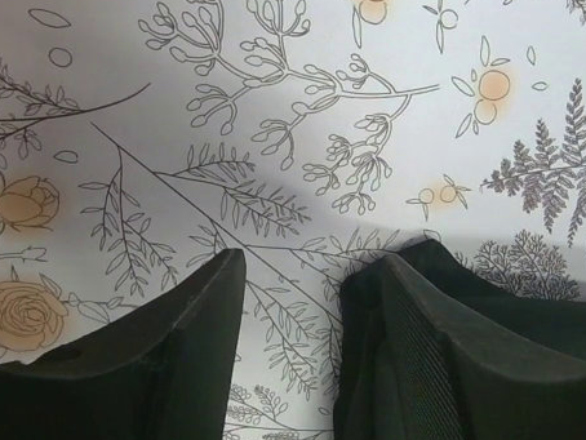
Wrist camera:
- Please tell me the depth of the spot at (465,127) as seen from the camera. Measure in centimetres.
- Around 18.5 centimetres.
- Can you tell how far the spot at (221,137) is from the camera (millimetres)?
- About 170 millimetres.
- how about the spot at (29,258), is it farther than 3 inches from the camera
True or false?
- true
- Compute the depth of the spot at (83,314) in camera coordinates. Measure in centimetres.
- Depth: 17.9 centimetres.
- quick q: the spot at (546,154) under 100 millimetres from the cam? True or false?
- false
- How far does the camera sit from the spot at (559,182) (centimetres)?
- Roughly 19.9 centimetres.
